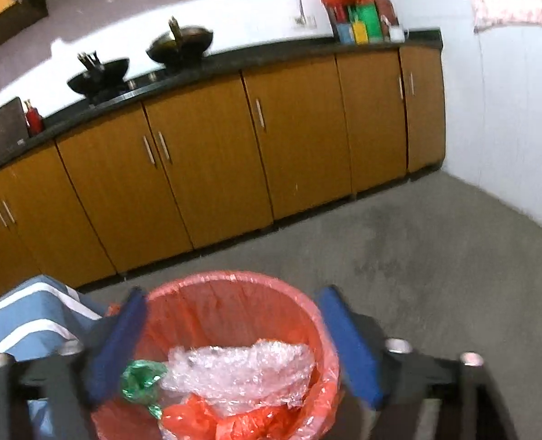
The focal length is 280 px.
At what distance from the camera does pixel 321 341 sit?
0.807ft

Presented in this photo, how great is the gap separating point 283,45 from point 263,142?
0.794m

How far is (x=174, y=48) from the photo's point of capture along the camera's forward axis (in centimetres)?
96.7

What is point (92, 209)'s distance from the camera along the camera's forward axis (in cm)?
95.5

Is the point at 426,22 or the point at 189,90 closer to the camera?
the point at 189,90

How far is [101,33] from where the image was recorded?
3.471ft

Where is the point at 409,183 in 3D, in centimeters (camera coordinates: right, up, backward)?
(79.0, 20.2, -144.0)

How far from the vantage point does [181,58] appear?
3.383 feet

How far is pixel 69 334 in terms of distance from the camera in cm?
33.3

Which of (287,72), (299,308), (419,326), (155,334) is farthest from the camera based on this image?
(287,72)

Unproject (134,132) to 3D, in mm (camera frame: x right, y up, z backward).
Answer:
(-488, 323, -894)

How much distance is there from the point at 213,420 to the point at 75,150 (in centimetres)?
101.8

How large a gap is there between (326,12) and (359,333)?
6.253ft

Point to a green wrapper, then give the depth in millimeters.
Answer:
(141, 381), 261 millimeters

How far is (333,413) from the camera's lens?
0.185 meters

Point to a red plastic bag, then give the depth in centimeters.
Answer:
(237, 287), 35.4 centimeters

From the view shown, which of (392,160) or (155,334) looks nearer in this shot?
(155,334)

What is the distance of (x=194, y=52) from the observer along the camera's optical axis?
102.7 centimetres

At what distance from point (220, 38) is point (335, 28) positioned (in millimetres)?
697
